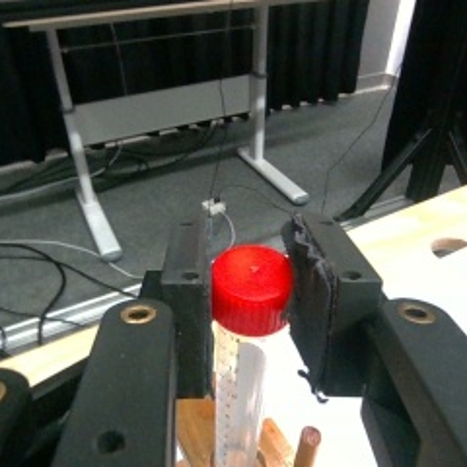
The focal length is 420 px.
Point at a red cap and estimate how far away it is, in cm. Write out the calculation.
Position in the image: (250, 267)
Edge pixels: (251, 246), (251, 335)
Apparent size = 335 - 246 = 89 px
Physical size ≈ 2.1 cm
Depth = focal length × physical size / apparent size = 420 × 2.1 / 89 = 9.9 cm
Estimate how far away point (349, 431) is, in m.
0.269
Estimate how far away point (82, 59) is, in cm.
167.9
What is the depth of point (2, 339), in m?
1.145
